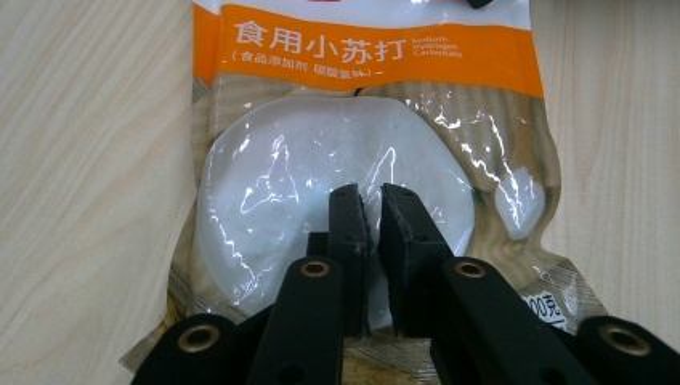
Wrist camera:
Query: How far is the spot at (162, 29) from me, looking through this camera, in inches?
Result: Approx. 7 in.
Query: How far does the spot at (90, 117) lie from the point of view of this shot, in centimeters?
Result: Approx. 15 cm.
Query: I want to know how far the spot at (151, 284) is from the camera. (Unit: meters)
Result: Approx. 0.13 m.
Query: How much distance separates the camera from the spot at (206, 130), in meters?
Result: Approx. 0.13 m.
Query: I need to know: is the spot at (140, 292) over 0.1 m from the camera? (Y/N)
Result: Y.
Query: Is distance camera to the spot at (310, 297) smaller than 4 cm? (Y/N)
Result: N.
